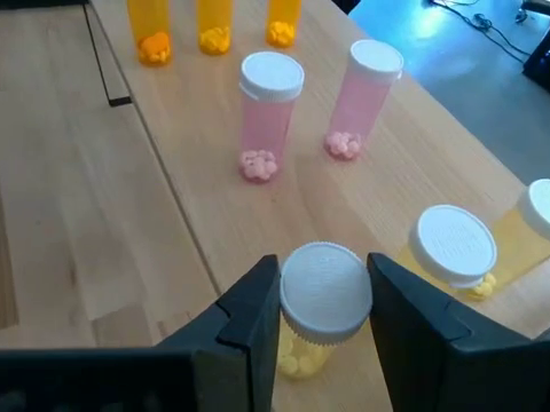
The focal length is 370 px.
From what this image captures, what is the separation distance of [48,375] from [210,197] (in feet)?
0.504

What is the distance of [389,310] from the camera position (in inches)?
3.21

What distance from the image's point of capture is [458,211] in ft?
0.397

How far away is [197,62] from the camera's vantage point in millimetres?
252

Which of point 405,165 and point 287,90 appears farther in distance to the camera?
point 405,165

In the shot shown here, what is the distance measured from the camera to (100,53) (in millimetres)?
476

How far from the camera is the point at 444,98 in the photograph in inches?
79.07

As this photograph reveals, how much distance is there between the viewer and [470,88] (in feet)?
6.889

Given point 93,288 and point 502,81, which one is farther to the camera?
point 502,81

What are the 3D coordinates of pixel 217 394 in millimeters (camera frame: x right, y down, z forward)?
(-7, 22, 43)

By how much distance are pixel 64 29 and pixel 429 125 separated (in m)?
0.489

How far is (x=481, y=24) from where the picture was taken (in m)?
2.615

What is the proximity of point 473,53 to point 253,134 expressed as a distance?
272.4cm

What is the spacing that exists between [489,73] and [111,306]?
8.466 feet

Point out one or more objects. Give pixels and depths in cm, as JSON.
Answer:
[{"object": "yellow bottle", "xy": [314, 311], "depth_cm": 9.0}, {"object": "shelf", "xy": [203, 246], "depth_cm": 17.1}]

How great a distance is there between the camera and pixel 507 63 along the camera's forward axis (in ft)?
7.657

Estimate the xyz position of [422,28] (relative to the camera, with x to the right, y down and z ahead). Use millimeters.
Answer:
(999, -1208, 2459)

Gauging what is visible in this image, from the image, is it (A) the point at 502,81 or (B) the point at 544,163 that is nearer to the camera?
(B) the point at 544,163
